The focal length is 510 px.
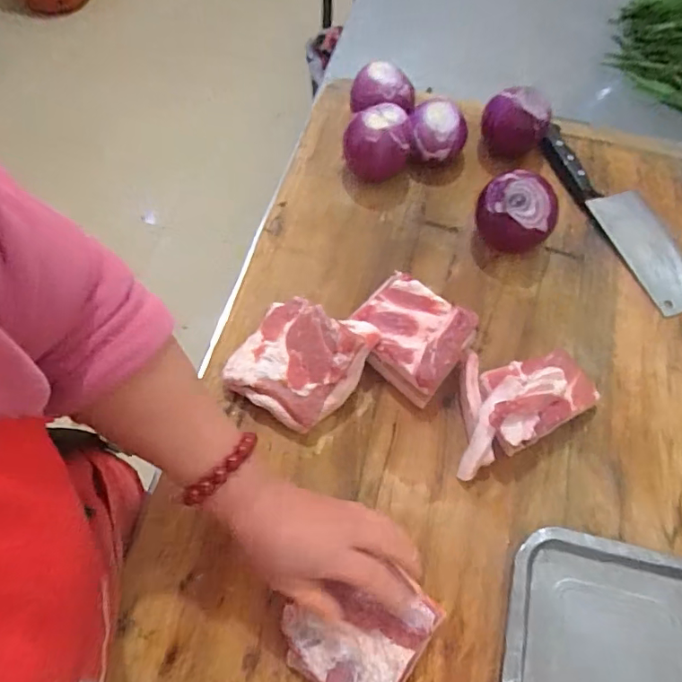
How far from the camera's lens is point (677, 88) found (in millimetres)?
863

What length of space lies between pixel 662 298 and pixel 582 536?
0.304 meters

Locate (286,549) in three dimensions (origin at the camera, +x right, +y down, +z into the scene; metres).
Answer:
(-0.039, 0.151, 0.370)

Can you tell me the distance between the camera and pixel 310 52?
162.5 cm

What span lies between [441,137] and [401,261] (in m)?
0.167

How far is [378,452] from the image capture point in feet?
1.692

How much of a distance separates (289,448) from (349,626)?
0.171 m

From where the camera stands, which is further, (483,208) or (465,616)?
(483,208)

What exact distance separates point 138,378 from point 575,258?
1.740ft

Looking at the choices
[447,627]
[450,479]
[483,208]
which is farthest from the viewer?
[483,208]

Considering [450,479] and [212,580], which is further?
[450,479]

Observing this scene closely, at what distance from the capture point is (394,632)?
0.400 meters

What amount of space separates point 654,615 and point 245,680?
0.356 m

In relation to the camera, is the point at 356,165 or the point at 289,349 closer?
the point at 289,349

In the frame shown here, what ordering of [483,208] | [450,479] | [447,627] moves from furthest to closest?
[483,208] → [450,479] → [447,627]

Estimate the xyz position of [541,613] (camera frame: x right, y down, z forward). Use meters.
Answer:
(0.180, 0.244, 0.458)

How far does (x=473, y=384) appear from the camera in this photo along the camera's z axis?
0.531 metres

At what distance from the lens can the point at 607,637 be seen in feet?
1.462

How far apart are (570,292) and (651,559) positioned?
296 millimetres

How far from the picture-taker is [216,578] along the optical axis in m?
0.452

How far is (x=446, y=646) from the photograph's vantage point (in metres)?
0.436

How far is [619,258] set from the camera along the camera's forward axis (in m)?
0.623

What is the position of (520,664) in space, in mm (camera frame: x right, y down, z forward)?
(150, 272, 429)
